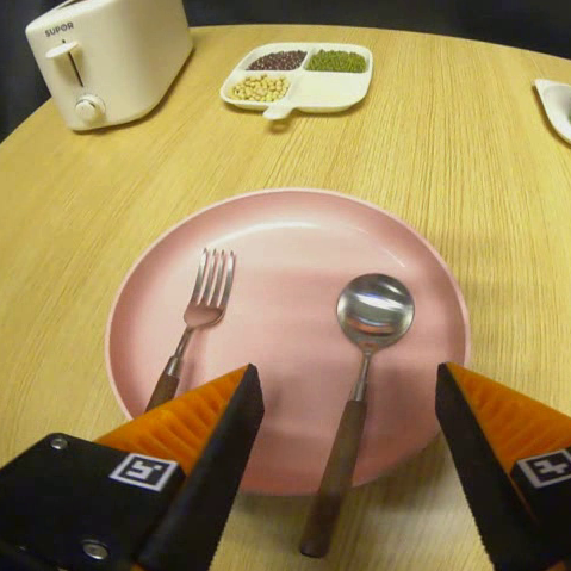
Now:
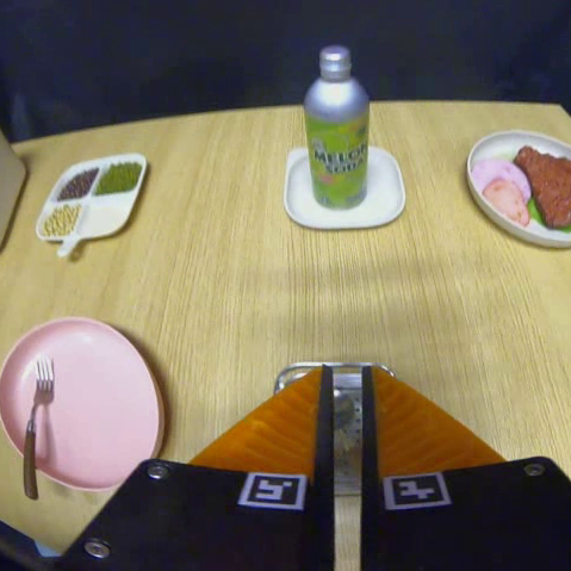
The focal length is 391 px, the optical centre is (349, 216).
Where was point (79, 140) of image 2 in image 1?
[260, 30]
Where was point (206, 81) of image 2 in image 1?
[422, 6]
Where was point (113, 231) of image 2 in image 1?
[342, 108]
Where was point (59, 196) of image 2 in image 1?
[250, 67]
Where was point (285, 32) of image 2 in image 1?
out of view
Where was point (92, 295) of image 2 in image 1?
[309, 173]
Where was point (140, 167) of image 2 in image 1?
[362, 57]
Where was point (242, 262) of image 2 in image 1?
[518, 168]
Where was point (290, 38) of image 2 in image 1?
out of view
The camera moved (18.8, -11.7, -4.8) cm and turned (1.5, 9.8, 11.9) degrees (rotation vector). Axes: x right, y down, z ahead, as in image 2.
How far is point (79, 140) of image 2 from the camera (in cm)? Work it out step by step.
Match in image 1: (260, 30)
Lens distortion: too large to triangulate
Depth by eye: about 55.3 cm
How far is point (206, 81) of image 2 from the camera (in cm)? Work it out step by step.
Match in image 1: (422, 6)
Lens distortion: too large to triangulate
Depth by eye: about 60.2 cm
